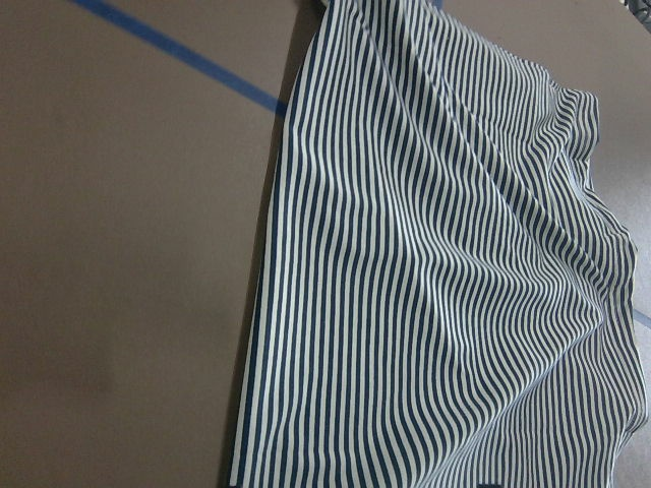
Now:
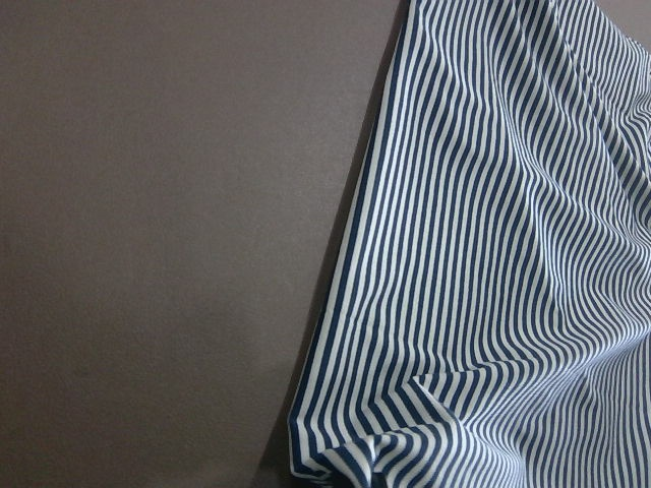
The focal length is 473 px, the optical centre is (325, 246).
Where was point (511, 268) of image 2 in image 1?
[415, 347]
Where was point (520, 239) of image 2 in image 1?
[420, 318]
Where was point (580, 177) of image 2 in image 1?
[478, 234]
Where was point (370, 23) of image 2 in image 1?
[246, 164]
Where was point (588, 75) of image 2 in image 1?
[484, 117]
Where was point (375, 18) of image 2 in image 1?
[250, 156]
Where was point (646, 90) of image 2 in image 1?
[548, 110]
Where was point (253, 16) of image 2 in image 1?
[127, 205]
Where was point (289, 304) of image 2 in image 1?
[200, 461]
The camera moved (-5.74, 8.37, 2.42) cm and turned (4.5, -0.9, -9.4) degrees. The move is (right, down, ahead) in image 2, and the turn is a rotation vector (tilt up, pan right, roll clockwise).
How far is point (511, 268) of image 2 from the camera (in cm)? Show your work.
In image 1: (415, 347)
Lens distortion: small
Without the rotation = (415, 347) rotated by (-4.5, 0.9, 9.4) degrees = (403, 401)
Parallax in y = 401 - 268 = 133 px
Pixels from centre = 401 - 246 = 155 px
Depth = (focal length * move down - pixels from centre * move ahead) / parallax = (473 * 8.37 - 155 * 2.42) / 133 = (3959.01 - 375.1) / 133 = 3583.91 / 133 = 26.9 cm
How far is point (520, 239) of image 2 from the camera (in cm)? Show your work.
In image 1: (420, 318)
Lens distortion: small
Without the rotation = (420, 318) rotated by (-4.5, 0.9, 9.4) degrees = (413, 372)
Parallax in y = 372 - 239 = 133 px
Pixels from centre = 372 - 246 = 126 px
Depth = (focal length * move down - pixels from centre * move ahead) / parallax = (473 * 8.37 - 126 * 2.42) / 133 = (3959.01 - 304.92) / 133 = 3654.09 / 133 = 27.5 cm
